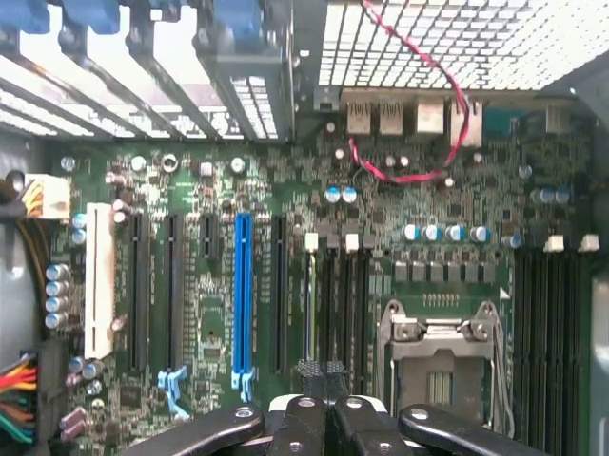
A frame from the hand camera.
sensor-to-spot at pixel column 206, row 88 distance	14.2 centimetres
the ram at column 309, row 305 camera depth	19.4 centimetres
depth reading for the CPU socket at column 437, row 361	21.8 centimetres
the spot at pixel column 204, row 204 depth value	22.1 centimetres
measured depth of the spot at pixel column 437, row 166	22.2 centimetres
